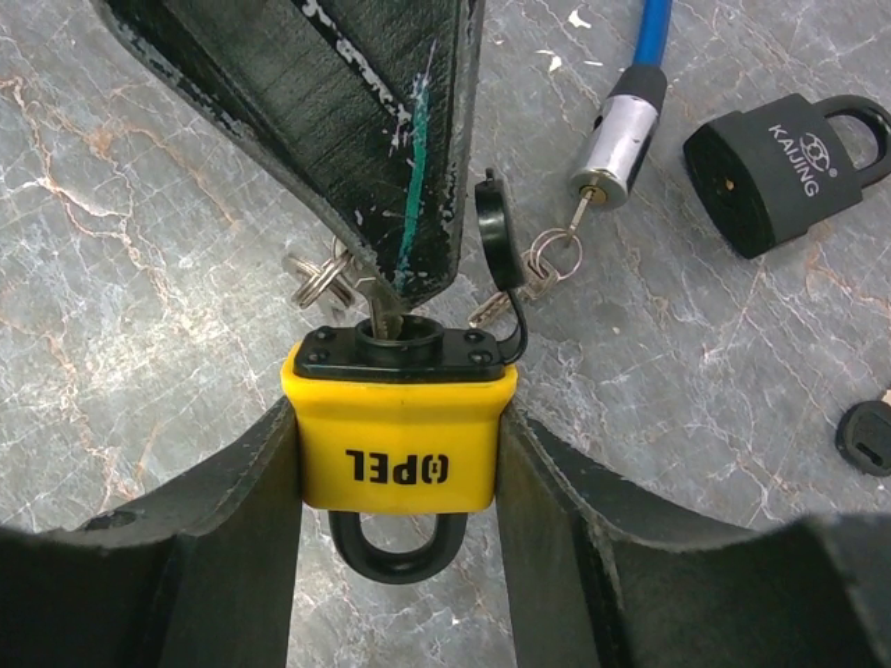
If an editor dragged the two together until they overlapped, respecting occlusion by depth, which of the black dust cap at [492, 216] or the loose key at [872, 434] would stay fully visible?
the black dust cap
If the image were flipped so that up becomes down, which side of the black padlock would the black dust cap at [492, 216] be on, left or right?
left
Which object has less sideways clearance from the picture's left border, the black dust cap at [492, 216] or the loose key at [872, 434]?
the black dust cap
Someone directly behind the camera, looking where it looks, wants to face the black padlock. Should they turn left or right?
right
